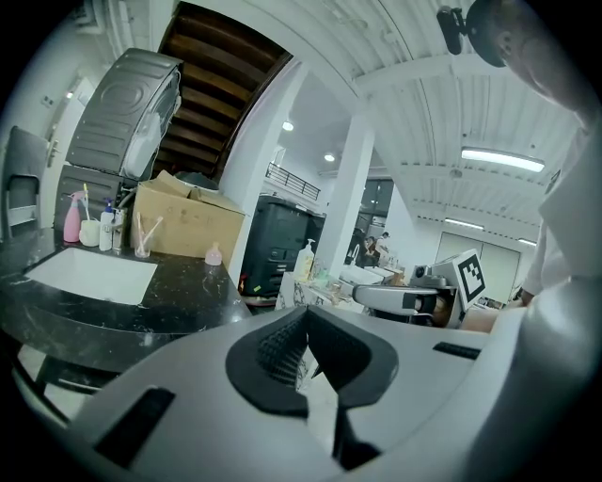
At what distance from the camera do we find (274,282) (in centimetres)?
132.1

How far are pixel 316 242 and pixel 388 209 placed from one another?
5269 millimetres

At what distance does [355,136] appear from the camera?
4.489 feet

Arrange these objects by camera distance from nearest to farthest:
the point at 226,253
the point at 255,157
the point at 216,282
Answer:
the point at 216,282, the point at 226,253, the point at 255,157

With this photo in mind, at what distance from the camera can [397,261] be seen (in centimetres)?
509.4

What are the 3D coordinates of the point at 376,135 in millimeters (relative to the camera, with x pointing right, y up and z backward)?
(1078, 1553, -1701)

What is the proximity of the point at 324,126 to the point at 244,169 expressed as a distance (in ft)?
14.771

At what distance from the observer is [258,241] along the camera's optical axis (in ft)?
3.950

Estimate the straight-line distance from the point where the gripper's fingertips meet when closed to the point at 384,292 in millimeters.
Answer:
97

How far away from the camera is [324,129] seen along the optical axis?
4157 millimetres

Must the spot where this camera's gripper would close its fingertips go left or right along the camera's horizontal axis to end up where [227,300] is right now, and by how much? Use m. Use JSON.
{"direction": "left", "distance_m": 0.248}

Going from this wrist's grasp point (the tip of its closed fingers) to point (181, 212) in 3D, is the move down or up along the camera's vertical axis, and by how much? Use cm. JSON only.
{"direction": "up", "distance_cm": 17.4}

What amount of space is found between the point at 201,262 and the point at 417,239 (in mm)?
6460

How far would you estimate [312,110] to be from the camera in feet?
10.957

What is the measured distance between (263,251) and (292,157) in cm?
631.7

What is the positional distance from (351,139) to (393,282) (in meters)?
2.933

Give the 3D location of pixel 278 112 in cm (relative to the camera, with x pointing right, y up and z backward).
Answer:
(-19.4, 98.1, -87.5)

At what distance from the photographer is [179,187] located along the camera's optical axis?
78.9cm

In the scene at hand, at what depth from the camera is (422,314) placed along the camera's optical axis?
0.137 metres

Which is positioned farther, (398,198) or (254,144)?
(398,198)

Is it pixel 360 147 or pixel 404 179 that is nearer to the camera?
pixel 360 147

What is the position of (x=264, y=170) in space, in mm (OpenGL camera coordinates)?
(-282, 494, -946)

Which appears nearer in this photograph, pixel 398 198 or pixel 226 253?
pixel 226 253

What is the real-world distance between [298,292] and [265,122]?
4.445 feet

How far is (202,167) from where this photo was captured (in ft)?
6.382

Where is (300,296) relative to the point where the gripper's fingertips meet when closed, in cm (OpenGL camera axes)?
(-3.0, -29.5, -72.8)

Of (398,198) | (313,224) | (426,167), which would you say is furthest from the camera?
(398,198)
